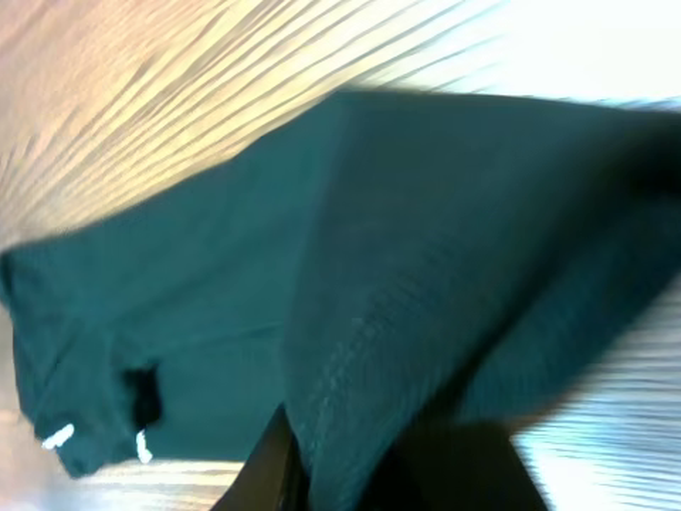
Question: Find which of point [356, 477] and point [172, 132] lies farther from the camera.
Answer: point [172, 132]

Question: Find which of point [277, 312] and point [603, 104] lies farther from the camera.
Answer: point [277, 312]

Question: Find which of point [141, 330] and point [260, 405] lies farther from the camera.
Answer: point [141, 330]

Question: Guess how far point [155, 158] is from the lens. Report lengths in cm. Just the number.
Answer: 32.2

